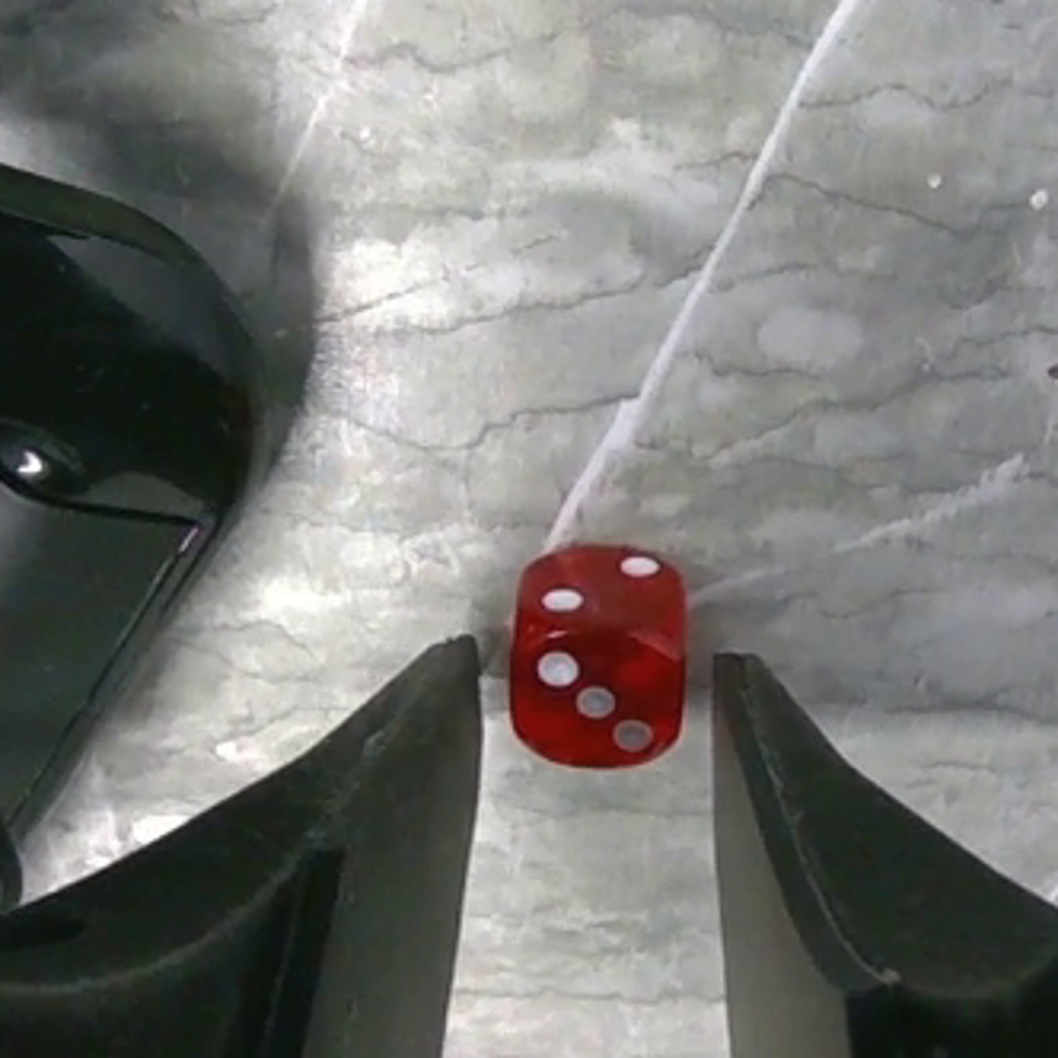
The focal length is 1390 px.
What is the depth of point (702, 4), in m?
0.125
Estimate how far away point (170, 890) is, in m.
0.081
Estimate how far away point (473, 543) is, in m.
0.150
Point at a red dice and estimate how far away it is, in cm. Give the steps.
Location: (594, 654)
Endpoints: (597, 546), (597, 766)
Apparent size = 766 - 546 = 220 px
Real size ≈ 2.3 cm
Depth = focal length * real size / apparent size = 1390 * 2.3 / 220 = 14.5 cm
